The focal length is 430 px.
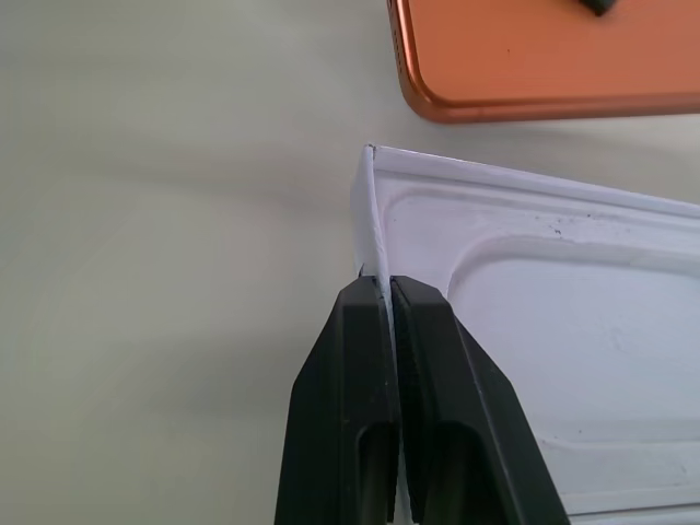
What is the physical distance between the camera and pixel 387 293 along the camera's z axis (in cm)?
8.6

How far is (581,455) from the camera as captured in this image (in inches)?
3.81

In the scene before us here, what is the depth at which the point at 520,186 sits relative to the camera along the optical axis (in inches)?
4.91

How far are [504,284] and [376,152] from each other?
50 millimetres

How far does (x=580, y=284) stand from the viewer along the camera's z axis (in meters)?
0.127

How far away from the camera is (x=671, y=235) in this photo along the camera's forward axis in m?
0.141

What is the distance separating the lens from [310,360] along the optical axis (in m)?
0.069

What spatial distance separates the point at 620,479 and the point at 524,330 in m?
0.039

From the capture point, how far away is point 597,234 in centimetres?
13.2

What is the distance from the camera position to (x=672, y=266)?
14.1cm

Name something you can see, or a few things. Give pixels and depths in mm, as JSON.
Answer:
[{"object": "thin rim wall", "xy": [372, 231], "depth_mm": 101}]

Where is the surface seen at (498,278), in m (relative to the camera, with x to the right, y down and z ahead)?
(0.043, 0.004, 0.119)

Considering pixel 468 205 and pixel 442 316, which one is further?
pixel 468 205

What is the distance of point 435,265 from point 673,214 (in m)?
0.092

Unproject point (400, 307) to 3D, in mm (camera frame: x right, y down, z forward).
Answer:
(10, 8, 78)

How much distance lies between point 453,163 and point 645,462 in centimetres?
8.7
